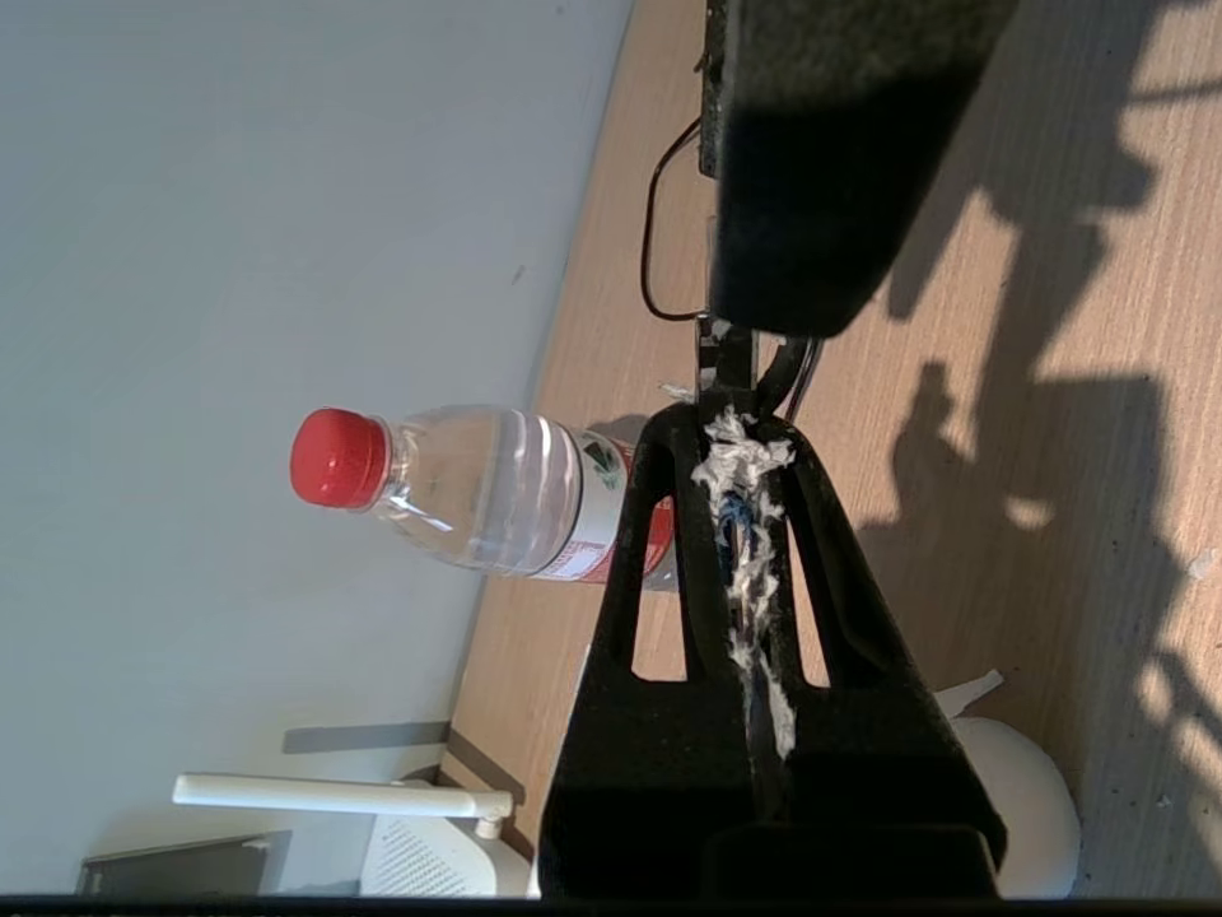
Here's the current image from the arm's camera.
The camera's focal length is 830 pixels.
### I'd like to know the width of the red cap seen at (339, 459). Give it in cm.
Roughly 3.2 cm.

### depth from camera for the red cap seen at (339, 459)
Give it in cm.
Roughly 26.7 cm.

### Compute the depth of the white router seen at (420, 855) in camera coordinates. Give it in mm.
Roughly 475 mm.

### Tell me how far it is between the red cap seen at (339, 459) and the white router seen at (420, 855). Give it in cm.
Roughly 30.9 cm.

